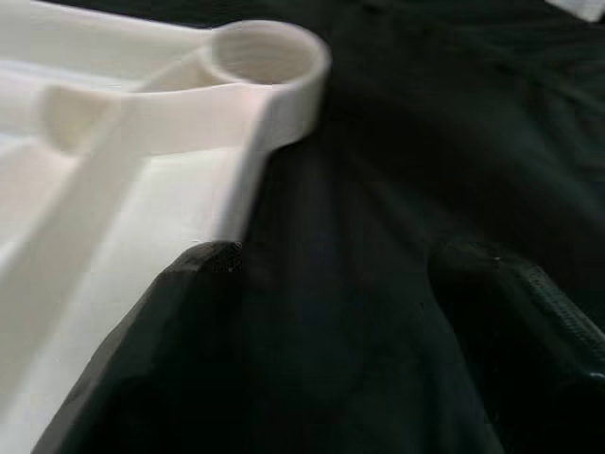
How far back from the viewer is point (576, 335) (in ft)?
0.193

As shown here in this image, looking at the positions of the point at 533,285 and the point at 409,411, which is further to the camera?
the point at 409,411

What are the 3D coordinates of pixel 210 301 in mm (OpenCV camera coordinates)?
(-17, 14, 73)

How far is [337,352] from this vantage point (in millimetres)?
126

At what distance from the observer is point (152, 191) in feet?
0.522

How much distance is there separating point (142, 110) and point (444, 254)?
0.438 feet

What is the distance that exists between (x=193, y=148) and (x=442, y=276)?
4.73 inches

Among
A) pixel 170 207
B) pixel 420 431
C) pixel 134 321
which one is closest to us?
pixel 134 321

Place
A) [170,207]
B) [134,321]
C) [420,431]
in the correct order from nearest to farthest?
1. [134,321]
2. [420,431]
3. [170,207]

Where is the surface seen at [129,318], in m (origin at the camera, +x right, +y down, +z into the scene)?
(-0.030, 0.015, 0.066)

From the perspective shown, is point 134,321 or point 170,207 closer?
point 134,321

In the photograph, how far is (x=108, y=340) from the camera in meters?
0.064

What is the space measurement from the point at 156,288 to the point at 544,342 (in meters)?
0.068

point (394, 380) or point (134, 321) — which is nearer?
point (134, 321)

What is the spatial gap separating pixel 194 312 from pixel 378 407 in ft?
0.252

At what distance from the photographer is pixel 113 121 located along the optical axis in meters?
0.151

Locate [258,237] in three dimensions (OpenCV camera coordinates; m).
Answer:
(-0.016, 0.003, 0.149)

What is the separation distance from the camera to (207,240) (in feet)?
0.474

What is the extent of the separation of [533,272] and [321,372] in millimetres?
72

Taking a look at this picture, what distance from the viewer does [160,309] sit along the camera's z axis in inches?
2.57

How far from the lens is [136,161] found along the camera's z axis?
0.162 meters

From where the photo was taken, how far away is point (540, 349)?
0.060 metres

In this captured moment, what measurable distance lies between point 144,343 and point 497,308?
2.43 inches
